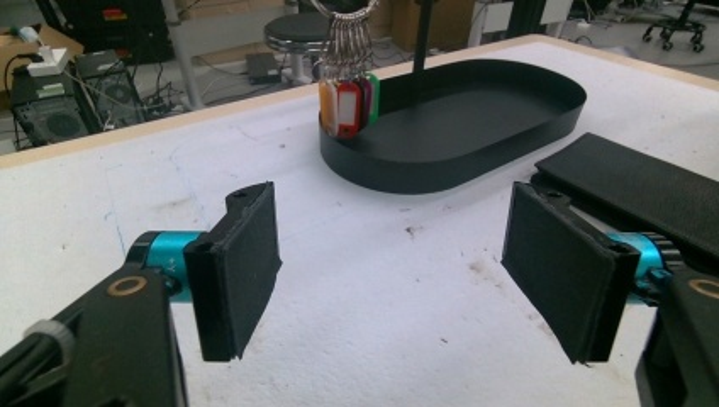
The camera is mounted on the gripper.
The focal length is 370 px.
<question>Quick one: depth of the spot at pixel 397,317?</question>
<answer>Approximately 8.1in.</answer>
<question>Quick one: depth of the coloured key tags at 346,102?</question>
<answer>Approximately 12.9in.</answer>
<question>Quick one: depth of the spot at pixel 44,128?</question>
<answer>Approximately 46.2in.</answer>
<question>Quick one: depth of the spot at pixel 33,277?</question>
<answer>Approximately 8.9in.</answer>
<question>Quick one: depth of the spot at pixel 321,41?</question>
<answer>Approximately 41.9in.</answer>
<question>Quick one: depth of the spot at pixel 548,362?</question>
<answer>Approximately 7.3in.</answer>
